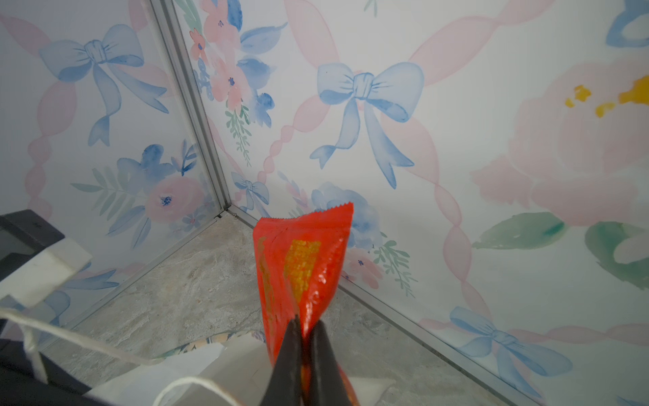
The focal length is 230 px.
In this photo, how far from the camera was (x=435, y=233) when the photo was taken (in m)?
0.336

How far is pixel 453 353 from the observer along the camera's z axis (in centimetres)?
41.3

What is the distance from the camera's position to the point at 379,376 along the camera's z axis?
38.3 cm

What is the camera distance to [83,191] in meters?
0.440

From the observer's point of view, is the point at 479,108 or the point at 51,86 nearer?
the point at 479,108

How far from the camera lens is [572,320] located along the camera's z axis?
278 mm

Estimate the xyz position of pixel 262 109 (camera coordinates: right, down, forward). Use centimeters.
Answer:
(-8.4, -16.6, 42.8)

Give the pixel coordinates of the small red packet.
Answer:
[303,260]

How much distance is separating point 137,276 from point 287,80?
546 millimetres

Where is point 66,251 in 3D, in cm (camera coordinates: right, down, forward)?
(-15.1, 2.8, 14.2)

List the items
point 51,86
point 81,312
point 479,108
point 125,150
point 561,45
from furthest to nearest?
point 81,312 > point 125,150 > point 51,86 > point 479,108 > point 561,45

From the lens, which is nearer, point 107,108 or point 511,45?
point 511,45

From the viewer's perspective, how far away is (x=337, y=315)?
0.455 meters

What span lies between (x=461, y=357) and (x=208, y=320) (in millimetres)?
481

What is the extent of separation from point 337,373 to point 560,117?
284 millimetres

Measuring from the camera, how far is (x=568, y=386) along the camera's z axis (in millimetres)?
324

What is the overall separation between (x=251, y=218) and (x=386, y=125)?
46.9 centimetres

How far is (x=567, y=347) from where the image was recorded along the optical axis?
29.8cm
